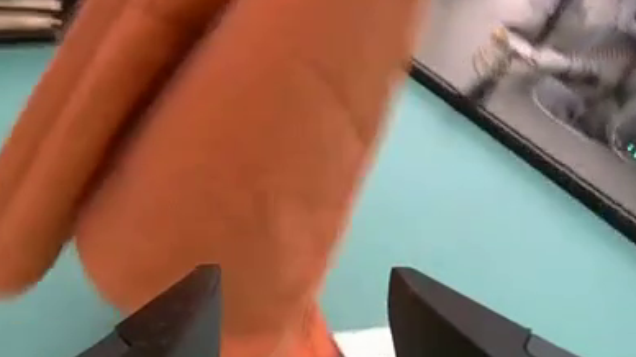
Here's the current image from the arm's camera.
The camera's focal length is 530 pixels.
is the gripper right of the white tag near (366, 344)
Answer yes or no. No
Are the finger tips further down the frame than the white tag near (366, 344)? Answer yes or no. No
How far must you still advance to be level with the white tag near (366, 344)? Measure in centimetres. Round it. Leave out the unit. 19
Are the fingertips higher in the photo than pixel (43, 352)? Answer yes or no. Yes
